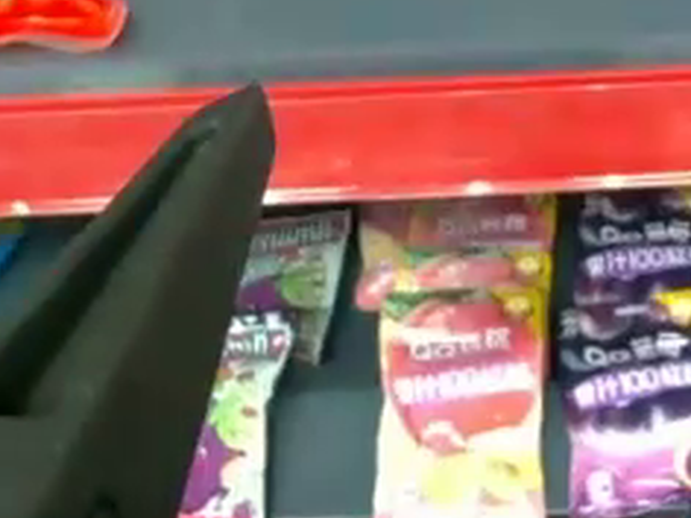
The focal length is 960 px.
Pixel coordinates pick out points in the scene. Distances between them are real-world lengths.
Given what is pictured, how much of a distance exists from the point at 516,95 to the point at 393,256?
466mm

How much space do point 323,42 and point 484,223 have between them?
1.502ft

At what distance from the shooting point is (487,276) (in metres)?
0.693

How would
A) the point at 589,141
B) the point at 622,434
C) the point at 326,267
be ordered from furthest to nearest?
1. the point at 326,267
2. the point at 622,434
3. the point at 589,141

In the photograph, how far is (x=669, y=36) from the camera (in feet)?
0.865

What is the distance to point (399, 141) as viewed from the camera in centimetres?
29.5

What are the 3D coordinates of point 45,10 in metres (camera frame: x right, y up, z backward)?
(-0.091, 0.079, -0.324)

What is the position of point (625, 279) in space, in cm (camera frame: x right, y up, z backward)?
(20.5, -1.8, -68.4)

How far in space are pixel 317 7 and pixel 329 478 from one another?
0.430 meters

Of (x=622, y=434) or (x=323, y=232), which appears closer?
(x=622, y=434)

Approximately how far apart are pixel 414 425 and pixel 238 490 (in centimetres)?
11.8

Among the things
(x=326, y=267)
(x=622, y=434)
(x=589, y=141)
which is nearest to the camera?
(x=589, y=141)

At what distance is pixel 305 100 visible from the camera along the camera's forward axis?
11.70 inches

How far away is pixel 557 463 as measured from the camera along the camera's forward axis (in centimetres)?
63.2

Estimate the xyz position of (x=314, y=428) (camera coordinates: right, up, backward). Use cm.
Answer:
(-1.6, -11.7, -69.9)

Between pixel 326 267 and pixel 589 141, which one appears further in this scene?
pixel 326 267

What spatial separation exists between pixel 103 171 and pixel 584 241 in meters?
0.465

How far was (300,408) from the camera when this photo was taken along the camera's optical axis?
0.710 m

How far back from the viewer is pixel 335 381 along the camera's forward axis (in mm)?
714

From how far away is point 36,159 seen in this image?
327 mm

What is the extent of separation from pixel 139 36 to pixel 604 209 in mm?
479

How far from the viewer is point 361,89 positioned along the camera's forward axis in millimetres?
292
